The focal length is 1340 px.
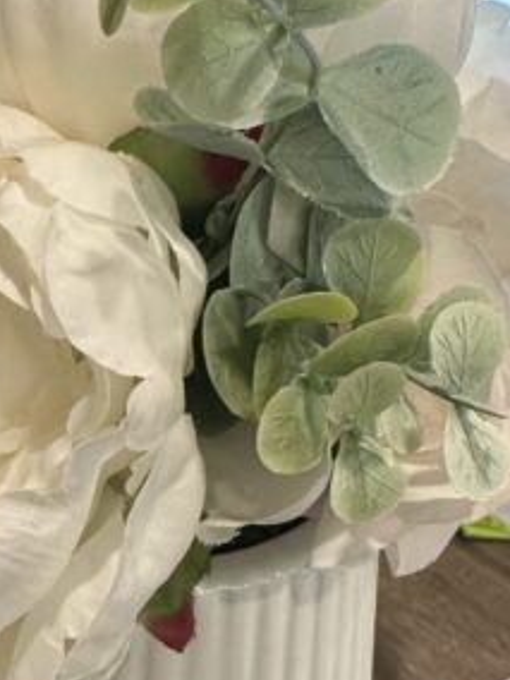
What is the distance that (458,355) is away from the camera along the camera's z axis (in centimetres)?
27

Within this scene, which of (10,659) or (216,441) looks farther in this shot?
(216,441)

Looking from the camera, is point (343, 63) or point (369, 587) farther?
point (369, 587)

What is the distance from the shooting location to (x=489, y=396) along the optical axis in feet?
0.97

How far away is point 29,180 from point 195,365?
6cm

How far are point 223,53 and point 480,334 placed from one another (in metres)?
0.07

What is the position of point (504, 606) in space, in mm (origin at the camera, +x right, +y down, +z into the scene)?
(122, 132, 662)

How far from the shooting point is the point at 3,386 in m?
0.27

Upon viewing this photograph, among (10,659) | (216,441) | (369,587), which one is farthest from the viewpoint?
(369,587)

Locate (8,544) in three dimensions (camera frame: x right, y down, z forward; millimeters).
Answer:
(-44, 37, 237)

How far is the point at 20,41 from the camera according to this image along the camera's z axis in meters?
0.29

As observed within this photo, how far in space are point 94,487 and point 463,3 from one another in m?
0.12

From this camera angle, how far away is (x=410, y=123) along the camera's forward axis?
0.26 m

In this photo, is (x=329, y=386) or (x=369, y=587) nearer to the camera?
(x=329, y=386)

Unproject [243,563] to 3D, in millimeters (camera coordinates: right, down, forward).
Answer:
(-3, 57, 341)

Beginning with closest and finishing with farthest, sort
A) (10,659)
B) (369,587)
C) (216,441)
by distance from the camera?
(10,659) → (216,441) → (369,587)

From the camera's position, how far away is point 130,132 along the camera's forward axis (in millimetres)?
297

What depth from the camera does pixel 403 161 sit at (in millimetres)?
259

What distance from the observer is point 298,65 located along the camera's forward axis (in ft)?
0.86

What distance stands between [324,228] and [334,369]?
3 cm

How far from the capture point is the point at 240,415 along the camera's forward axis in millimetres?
285

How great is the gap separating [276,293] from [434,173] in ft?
0.16

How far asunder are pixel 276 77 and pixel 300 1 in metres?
0.01
